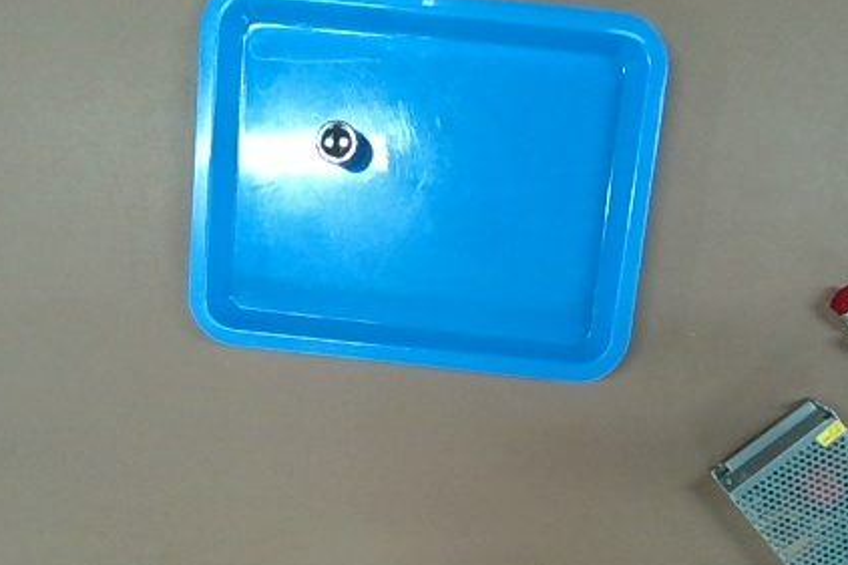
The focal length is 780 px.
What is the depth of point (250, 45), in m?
0.58
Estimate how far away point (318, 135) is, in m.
0.55
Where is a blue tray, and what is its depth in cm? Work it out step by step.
Location: (422, 192)
Edges: (198, 154), (650, 203)
Size in the image = √((650 − 198)² + (203 − 154)²) = 455 px
Real size ≈ 33.3 cm
Distance from the camera = focal length × real size / size in the image = 780 × 33.3 / 455 = 57.1 cm
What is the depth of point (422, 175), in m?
0.59
